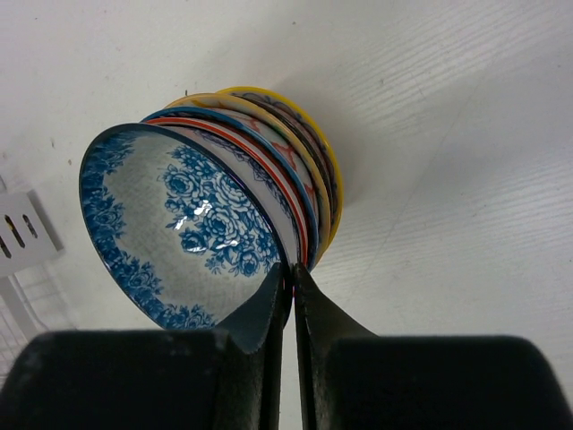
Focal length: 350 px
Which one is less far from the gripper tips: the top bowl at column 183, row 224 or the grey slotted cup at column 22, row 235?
The top bowl.
